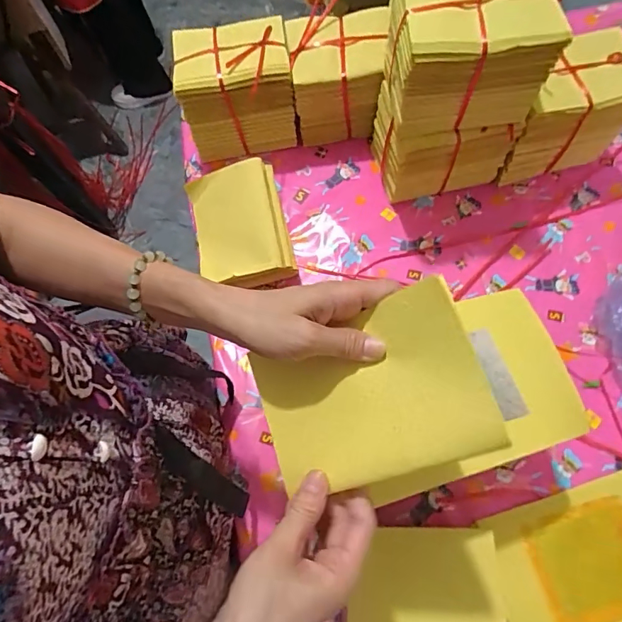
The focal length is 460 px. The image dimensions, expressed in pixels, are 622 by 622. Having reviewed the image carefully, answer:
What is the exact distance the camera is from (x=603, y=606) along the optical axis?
51.8 centimetres

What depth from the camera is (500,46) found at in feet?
1.515

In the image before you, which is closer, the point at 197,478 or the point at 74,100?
the point at 197,478

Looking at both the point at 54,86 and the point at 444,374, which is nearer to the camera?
the point at 444,374

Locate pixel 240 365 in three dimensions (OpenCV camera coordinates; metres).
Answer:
(-0.097, 0.075, 0.634)

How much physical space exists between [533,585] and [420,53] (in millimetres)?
600

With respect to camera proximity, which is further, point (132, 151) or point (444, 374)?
point (132, 151)

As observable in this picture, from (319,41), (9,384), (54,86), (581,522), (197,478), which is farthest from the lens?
(54,86)

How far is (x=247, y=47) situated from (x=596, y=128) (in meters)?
0.500

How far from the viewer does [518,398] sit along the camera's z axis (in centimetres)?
43.9

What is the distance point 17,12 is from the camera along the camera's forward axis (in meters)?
1.201

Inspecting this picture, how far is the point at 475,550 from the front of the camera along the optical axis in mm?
499

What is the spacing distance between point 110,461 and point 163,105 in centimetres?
170.2

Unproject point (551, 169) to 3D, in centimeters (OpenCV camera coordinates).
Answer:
(37.1, -21.8, 70.9)

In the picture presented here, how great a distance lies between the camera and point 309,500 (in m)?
0.314

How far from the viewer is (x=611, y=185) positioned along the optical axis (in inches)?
27.72

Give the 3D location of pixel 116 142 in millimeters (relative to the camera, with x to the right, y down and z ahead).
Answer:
(-695, -604, 1640)

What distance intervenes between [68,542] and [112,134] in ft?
5.536

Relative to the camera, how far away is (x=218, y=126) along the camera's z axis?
0.703 m

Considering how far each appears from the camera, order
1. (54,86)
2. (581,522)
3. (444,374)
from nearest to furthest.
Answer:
(444,374) → (581,522) → (54,86)

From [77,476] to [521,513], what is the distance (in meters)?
0.512

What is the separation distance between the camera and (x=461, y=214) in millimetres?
703

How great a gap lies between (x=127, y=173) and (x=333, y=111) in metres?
1.221
